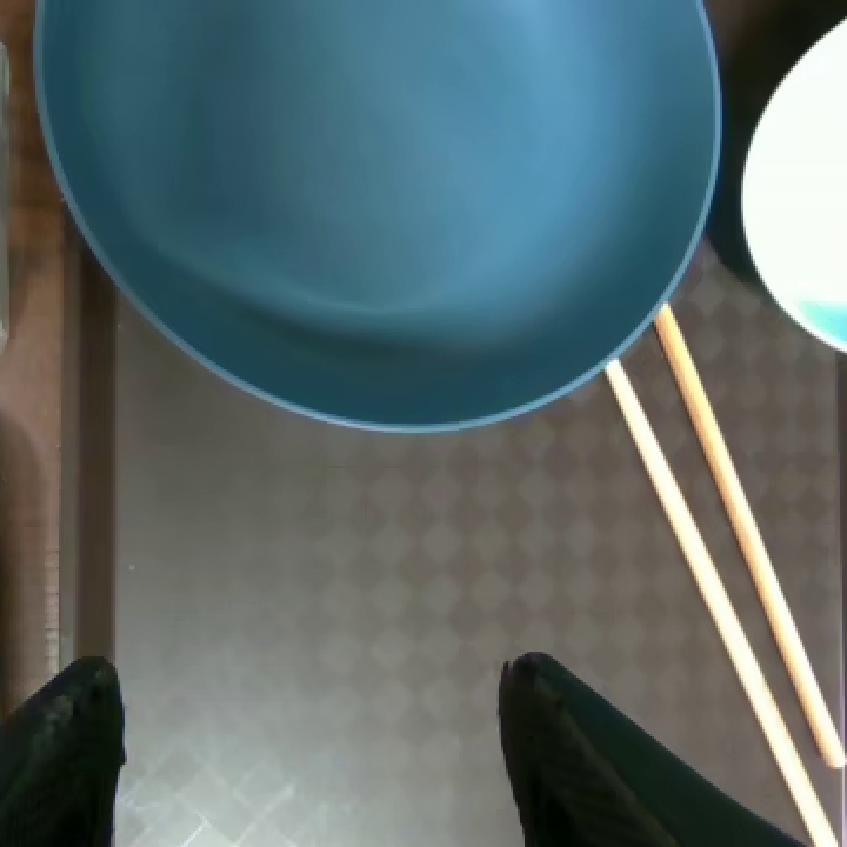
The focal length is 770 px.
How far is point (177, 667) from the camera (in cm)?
24.4
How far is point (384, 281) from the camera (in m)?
0.262
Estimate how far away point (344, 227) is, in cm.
26.0
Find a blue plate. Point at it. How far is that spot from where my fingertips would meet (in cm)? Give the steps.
Where the fingertips would meet: pixel (306, 695), depth ≈ 9.5 cm
Blue plate: pixel (389, 184), depth ≈ 26.3 cm
Ahead = object depth − fingertip depth = 26.3 − 9.5 = 16.8 cm
Right of the fingertips ≈ 2.7 cm
Down from the fingertips ≈ -11.6 cm
Straight-line distance = √(ahead² + right² + down²) = √(16.8² + 2.7² + (-11.6)²) = 20.6 cm
